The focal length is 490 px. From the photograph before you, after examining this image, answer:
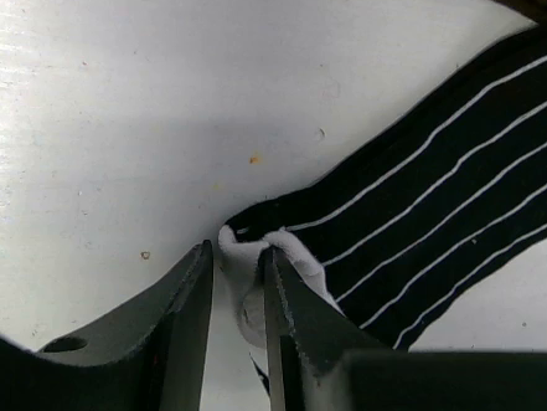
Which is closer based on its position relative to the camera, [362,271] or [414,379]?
[414,379]

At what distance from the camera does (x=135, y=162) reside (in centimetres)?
13.0

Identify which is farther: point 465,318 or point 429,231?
point 465,318

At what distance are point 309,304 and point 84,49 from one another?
79 mm

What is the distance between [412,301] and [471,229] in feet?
0.108

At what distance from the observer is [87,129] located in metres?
0.122

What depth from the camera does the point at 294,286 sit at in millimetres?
108

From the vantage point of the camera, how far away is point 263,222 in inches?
5.81

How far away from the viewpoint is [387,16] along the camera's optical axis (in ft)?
0.447

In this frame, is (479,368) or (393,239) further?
(393,239)

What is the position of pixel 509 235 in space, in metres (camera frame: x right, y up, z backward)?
(0.086, -0.011, -0.180)

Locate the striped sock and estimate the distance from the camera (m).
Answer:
[468,195], 0.164 m

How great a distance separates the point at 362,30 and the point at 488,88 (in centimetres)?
4.5

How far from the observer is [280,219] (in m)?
0.149

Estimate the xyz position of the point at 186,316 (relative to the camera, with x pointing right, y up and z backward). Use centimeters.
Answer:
(-1.9, -2.4, -10.6)

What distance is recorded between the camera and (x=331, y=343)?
0.258 ft

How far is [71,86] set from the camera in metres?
0.117

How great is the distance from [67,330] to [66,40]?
8.5 centimetres
